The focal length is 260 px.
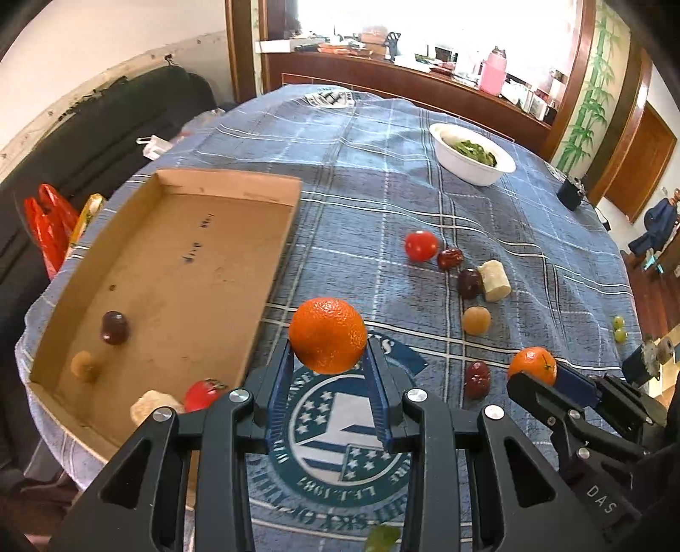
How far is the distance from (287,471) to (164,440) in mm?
122

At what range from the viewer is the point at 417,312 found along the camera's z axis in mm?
219

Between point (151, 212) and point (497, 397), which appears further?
point (151, 212)

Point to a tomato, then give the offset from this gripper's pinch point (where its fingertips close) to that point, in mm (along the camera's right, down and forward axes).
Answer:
(202, 393), offset (-79, 39, 12)

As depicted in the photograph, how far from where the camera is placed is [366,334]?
0.115m

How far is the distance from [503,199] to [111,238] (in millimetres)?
543

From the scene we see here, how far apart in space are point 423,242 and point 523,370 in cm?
15.1

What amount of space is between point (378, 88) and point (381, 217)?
29.06 inches

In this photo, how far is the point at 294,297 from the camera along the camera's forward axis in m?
0.222

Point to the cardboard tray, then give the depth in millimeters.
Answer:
[191, 263], 231 millimeters

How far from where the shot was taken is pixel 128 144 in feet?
2.442

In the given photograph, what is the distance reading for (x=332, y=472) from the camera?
0.465ft

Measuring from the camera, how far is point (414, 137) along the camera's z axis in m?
0.422

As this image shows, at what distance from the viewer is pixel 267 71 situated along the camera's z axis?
3.099ft

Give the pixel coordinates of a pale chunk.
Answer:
(151,406)

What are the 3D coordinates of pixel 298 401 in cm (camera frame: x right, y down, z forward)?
(-2.0, 8.8, 17.1)

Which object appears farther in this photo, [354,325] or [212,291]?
[212,291]

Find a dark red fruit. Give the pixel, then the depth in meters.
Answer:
(477, 379), 0.169 meters

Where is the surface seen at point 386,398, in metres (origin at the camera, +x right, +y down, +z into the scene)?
(0.020, 0.039, 0.078)

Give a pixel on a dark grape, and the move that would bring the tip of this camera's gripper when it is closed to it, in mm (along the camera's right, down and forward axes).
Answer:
(114, 327), offset (-179, 7, 34)

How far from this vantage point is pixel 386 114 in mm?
486

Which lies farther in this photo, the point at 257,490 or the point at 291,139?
the point at 291,139

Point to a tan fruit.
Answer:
[83, 365]
